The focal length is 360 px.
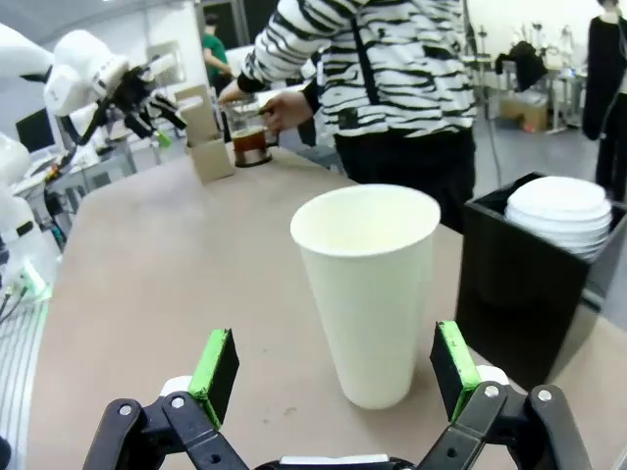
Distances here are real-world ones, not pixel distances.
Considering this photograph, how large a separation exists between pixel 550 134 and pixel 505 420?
468.4cm

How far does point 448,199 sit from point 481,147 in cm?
319.6

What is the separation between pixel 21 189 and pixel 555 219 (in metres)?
2.592

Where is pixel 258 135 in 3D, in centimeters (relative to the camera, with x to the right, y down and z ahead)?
(-13.6, -24.6, 85.9)

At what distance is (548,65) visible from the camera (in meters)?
3.576

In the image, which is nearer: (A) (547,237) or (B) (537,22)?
(A) (547,237)

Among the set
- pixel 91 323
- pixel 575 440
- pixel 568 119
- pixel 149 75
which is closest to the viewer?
pixel 575 440

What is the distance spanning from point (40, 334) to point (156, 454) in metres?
0.808

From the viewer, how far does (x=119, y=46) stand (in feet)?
16.284

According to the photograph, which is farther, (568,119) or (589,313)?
(568,119)

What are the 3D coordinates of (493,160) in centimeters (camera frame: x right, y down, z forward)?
(167.7, -70.4, 301.1)

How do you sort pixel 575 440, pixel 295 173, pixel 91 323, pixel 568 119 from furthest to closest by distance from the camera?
pixel 568 119 → pixel 295 173 → pixel 91 323 → pixel 575 440

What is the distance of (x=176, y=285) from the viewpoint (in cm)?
46.6

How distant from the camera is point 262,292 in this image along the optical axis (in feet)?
1.393

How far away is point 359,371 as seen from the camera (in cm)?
23.7

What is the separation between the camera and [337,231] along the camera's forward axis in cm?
25.3

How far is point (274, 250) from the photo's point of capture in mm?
505

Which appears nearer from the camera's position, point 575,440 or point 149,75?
point 575,440

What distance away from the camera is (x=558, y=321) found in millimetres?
202

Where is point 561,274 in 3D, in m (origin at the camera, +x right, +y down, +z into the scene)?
(0.161, 0.025, 0.192)

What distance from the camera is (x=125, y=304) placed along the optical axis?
0.442m

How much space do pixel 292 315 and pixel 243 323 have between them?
0.055 metres

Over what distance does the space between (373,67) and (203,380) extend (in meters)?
0.604
